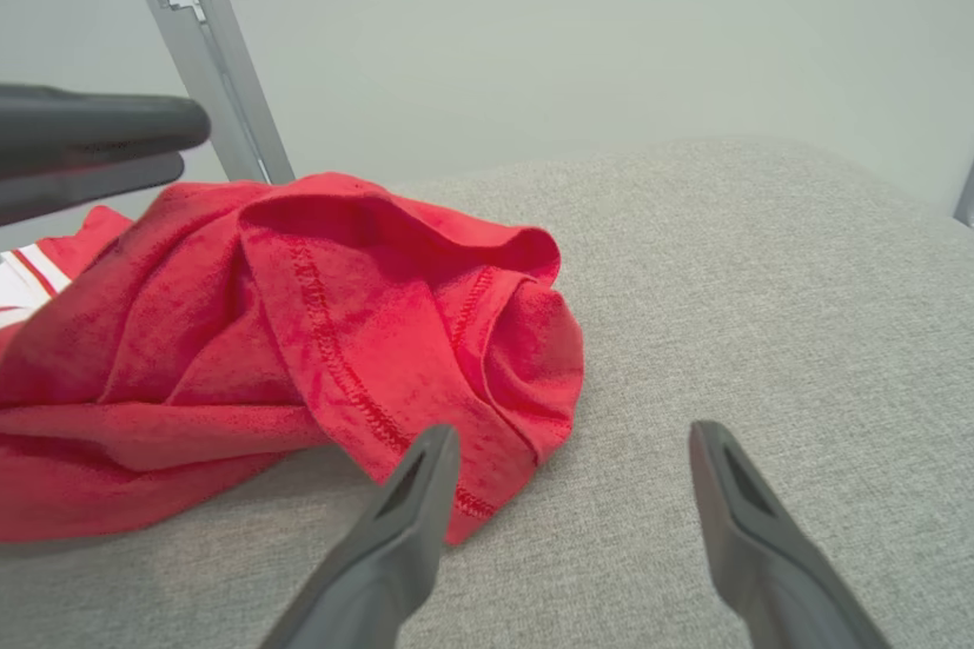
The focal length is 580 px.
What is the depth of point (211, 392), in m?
0.17
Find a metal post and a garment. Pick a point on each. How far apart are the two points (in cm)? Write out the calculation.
Metal post: at (212, 67), depth: about 59.2 cm
Garment: at (271, 312), depth: about 16.4 cm
Difference across the image: about 42.2 cm
Depth difference = 59.2 - 16.4 = 42.8 cm
Straight-line distance = sqrt(difference across the image^2 + depth difference^2) = sqrt(42.2^2 + 42.8^2) = 60.1 cm
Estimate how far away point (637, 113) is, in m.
0.71
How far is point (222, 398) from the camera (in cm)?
17.6
